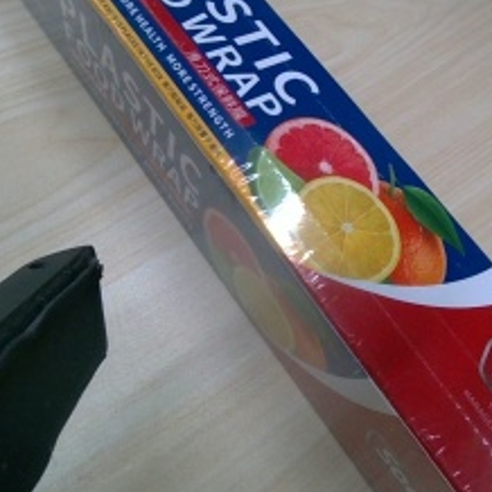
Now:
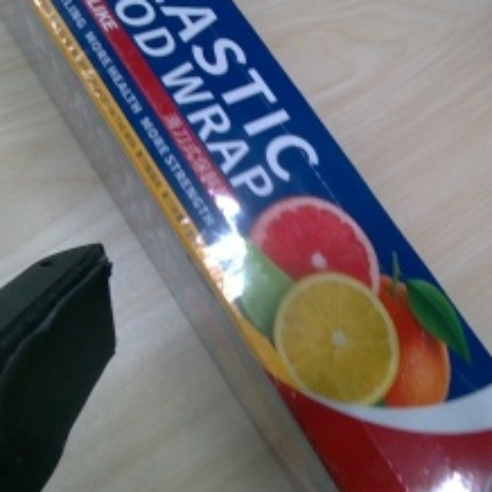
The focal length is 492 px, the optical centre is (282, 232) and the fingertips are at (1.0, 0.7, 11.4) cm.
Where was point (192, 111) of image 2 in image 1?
[209, 49]
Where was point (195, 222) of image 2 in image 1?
[217, 135]
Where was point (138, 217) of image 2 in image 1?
[159, 158]
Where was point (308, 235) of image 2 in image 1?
[314, 147]
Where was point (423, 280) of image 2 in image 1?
[416, 187]
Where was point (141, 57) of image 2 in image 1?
[163, 7]
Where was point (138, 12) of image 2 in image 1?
out of view
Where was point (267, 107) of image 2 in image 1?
[272, 49]
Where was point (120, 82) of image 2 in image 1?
[146, 27]
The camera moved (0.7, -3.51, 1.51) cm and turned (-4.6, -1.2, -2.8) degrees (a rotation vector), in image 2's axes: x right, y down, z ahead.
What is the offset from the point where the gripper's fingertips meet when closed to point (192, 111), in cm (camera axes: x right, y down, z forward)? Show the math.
In image 1: (209, 49)
Lens distortion: small
Without the rotation = (209, 49) rotated by (4.6, 1.2, 2.8) degrees = (227, 0)
Disparity in y = 0 - 111 = -111 px
Pixels from centre = 0 - 232 = -232 px
Depth = (focal length × move down - pixels from centre × move ahead) / disparity = (492 × (-3.51) - (-232) × 1.51) / (-111) = (-1726.92 - (-350.32)) / (-111) = -1376.6 / (-111) = 12.4 cm
Right of the camera = (x - centre x) × depth / focal length = (192 - 282) × 12.4 / 492 = -2.3 cm
Down from the camera = (y - centre y) × depth / focal length = (111 - 232) × 12.4 / 492 = -3.0 cm
From the fingertips = (right, down, depth) - fingertips = (-2.3, -3.0, 12.4) - (1.0, 0.7, 11.4) = (-3.3, -3.7, 1.0) cm
Would the fingertips close on that exact spot? no
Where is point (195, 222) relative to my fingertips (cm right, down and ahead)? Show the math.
In image 1: (217, 135)
Lens distortion: small
Without the rotation = (217, 135) rotated by (4.6, 1.2, 2.8) degrees = (232, 91)
Disparity in y = 91 - 222 = -131 px
Pixels from centre = 91 - 232 = -141 px
Depth = (focal length × move down - pixels from centre × move ahead) / disparity = (492 × (-3.51) - (-141) × 1.51) / (-131) = (-1726.92 - (-212.91)) / (-131) = -1514.01 / (-131) = 11.6 cm
Right of the camera = (x - centre x) × depth / focal length = (195 - 282) × 11.6 / 492 = -2.1 cm
Down from the camera = (y - centre y) × depth / focal length = (222 - 232) × 11.6 / 492 = -0.2 cm
From the fingertips = (right, down, depth) - fingertips = (-2.1, -0.2, 11.6) - (1.0, 0.7, 11.4) = (-3.1, -0.9, 0.2) cm
Would the fingertips close on that exact spot? maybe
